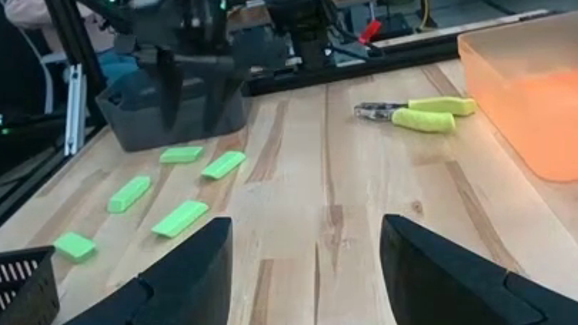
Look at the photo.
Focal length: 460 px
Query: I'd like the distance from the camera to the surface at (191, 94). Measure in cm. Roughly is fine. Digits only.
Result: 59
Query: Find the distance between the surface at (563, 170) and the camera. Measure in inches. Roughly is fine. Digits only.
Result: 15
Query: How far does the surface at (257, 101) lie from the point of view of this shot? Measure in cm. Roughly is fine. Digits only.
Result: 71
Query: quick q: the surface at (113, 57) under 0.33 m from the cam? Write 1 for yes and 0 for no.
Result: 0
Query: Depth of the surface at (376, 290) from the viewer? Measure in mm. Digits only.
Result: 313
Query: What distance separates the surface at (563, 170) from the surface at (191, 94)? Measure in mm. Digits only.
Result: 414
